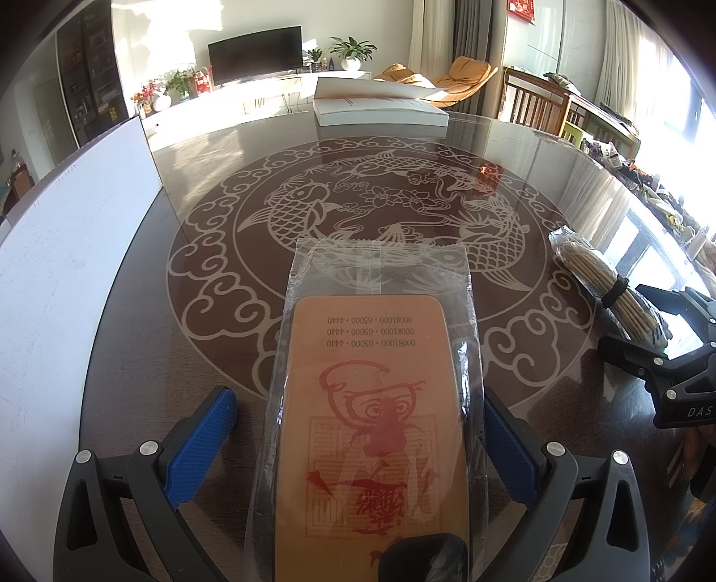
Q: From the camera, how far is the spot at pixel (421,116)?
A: About 0.328 metres from the camera.
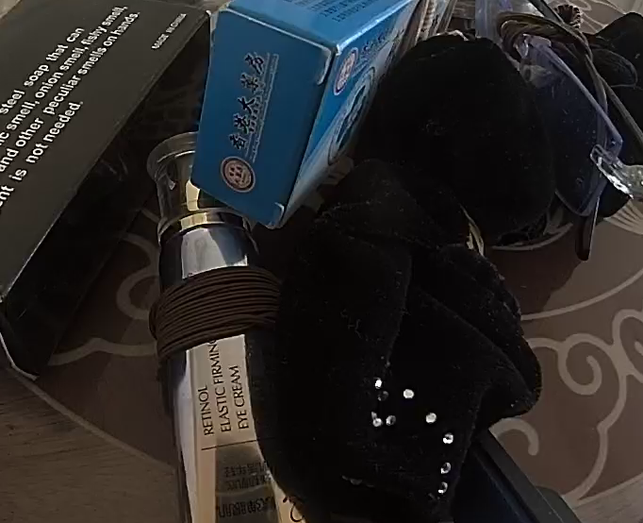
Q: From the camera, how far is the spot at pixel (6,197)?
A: About 0.097 metres from the camera.
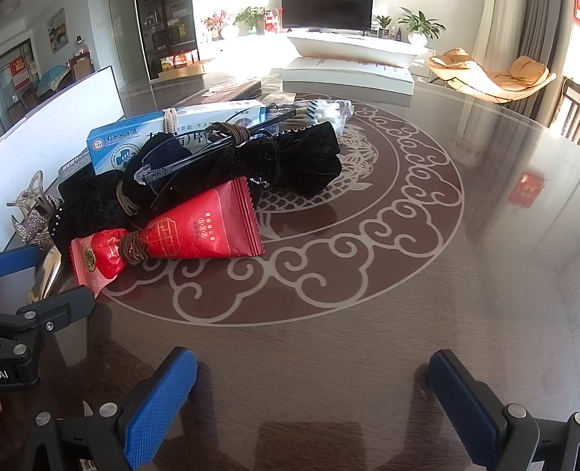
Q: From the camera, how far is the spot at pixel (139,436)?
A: About 0.051 metres from the camera.
